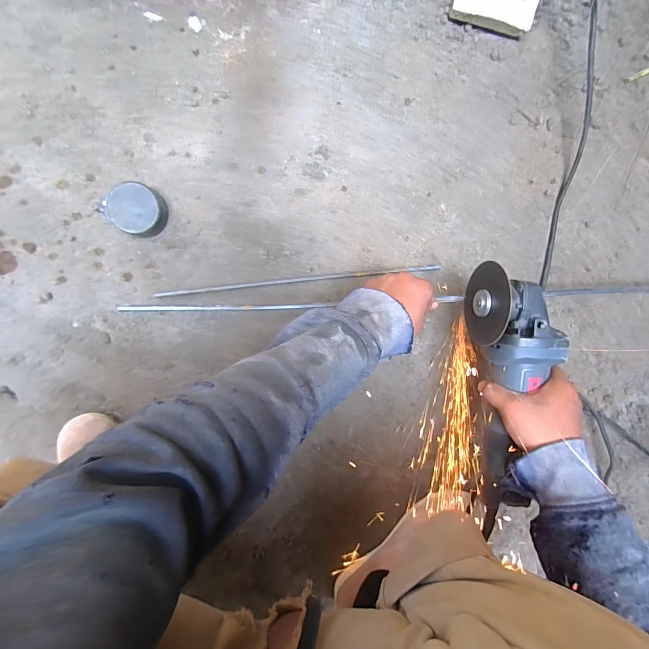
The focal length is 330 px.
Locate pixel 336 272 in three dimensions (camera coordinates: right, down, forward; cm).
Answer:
(1.7, -7.4, 47.0)

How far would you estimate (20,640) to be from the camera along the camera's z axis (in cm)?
12.2

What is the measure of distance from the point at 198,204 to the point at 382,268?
26.7 centimetres

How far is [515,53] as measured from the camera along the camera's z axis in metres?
0.447

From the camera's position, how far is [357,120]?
436 mm

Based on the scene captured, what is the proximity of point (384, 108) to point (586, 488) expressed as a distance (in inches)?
19.08

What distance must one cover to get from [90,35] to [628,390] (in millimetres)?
902

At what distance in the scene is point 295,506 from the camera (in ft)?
1.669

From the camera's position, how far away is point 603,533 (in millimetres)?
277

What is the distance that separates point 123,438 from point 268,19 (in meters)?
0.507

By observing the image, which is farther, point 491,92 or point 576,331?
point 576,331

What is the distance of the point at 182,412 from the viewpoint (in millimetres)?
224

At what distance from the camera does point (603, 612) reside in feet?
0.705

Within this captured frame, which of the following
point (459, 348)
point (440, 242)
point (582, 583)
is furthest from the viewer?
point (440, 242)

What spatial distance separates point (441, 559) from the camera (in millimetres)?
332

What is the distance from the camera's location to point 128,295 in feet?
1.502

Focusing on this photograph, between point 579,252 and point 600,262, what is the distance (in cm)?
3.6

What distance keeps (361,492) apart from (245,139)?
539 mm

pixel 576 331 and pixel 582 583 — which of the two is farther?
pixel 576 331

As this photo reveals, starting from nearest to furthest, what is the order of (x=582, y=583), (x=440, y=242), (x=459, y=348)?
(x=582, y=583) < (x=459, y=348) < (x=440, y=242)

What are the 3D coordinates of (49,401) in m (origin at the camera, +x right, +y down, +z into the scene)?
(-0.402, 0.113, 0.479)

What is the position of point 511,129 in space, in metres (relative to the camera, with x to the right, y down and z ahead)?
(0.261, -0.274, 0.460)

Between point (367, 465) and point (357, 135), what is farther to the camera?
point (367, 465)
